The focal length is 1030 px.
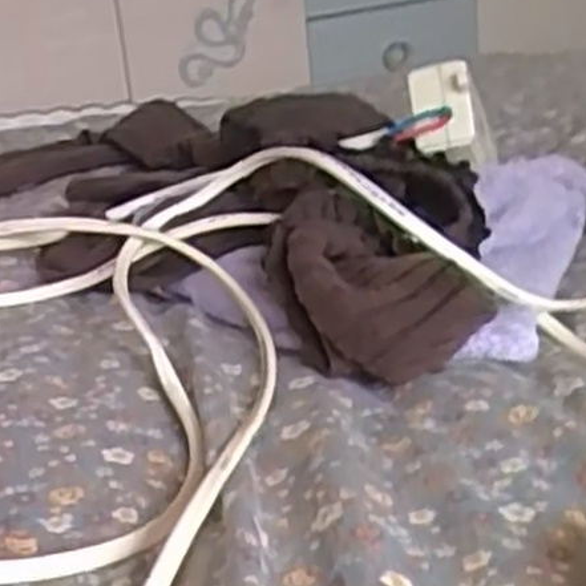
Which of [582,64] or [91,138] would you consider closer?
[91,138]

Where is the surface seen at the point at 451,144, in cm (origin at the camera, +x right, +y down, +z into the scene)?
(9.2, -8.7, 62.3)

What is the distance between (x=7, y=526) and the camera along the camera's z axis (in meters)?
0.36

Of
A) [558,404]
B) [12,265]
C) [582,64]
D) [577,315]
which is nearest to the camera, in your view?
[558,404]

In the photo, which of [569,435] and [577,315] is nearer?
[569,435]

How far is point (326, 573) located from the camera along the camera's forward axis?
1.066 feet

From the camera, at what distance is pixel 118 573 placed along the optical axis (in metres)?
0.35

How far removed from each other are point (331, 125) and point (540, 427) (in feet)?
0.90

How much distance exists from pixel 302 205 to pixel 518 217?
164 mm

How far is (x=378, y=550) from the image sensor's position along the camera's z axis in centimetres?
33.0

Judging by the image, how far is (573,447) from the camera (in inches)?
15.78

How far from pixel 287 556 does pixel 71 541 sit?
77mm

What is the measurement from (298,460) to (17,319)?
22.2 cm

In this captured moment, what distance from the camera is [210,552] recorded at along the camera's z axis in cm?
34.4

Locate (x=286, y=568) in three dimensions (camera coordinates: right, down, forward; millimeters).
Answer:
(-2, 91, 339)

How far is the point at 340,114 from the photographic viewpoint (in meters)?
0.65

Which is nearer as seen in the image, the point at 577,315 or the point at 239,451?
the point at 239,451

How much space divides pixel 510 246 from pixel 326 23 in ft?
6.23

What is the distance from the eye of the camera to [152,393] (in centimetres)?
47.3

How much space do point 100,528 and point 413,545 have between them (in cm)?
11.1

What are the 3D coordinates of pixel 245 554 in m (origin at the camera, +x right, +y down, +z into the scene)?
(-0.015, 0.082, 0.319)

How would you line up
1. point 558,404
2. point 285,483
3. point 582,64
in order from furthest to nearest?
point 582,64, point 558,404, point 285,483

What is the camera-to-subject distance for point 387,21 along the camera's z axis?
97.55 inches
